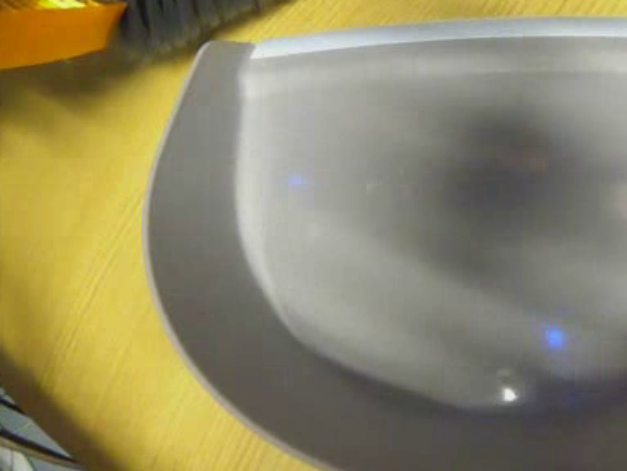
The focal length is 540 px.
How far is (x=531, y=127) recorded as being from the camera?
0.153 meters

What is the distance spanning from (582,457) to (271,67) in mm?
177

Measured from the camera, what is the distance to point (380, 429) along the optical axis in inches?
5.31

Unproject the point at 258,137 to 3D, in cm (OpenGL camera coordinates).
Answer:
(-2.2, 3.9, -18.9)

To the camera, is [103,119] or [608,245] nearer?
[608,245]

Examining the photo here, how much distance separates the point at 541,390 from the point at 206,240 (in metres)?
0.117

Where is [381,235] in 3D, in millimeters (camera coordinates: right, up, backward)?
(22, 0, -166)

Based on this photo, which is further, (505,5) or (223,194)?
(505,5)

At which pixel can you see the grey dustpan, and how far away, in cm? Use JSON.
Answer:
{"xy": [497, 214], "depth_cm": 15.4}

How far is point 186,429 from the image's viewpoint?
0.236m

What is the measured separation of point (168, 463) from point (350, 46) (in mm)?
229

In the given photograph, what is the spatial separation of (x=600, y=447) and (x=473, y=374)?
1.86 inches

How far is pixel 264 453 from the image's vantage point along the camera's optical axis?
0.731ft

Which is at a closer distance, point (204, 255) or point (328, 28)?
point (204, 255)

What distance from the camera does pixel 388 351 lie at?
0.516 ft

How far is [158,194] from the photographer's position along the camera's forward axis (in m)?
0.160

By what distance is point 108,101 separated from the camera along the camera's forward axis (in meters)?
0.298

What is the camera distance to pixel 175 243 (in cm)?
15.8
